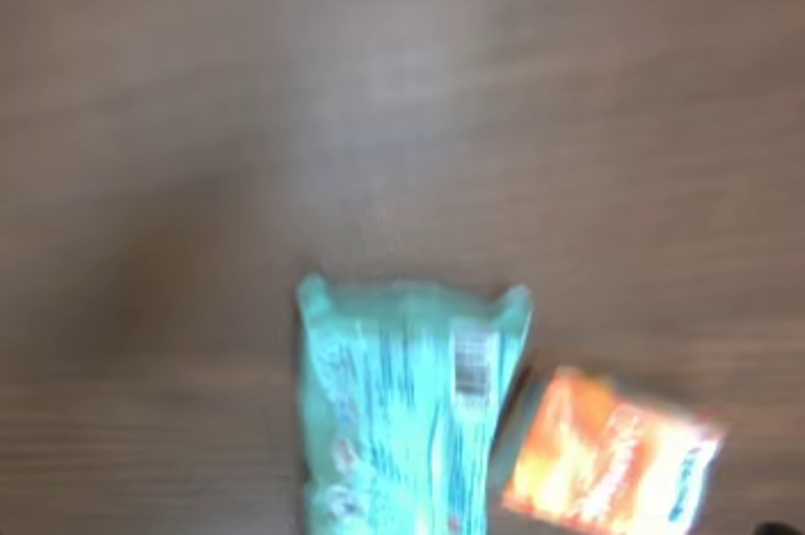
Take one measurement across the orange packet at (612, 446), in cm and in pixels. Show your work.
True size ≈ 5.9 cm
Edges: (585, 531), (629, 397)
Size in pixels = √((629 - 585)² + (531 - 397)²) = 141 px
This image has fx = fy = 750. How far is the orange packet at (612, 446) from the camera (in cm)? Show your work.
Distance = focal length × true size / size in pixels = 750 × 5.9 / 141 = 31.4 cm
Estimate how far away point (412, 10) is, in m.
0.290
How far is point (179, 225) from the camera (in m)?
0.290
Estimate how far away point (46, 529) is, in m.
0.299
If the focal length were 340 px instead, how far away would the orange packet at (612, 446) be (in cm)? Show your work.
Distance = focal length × true size / size in pixels = 340 × 5.9 / 141 = 14.2 cm
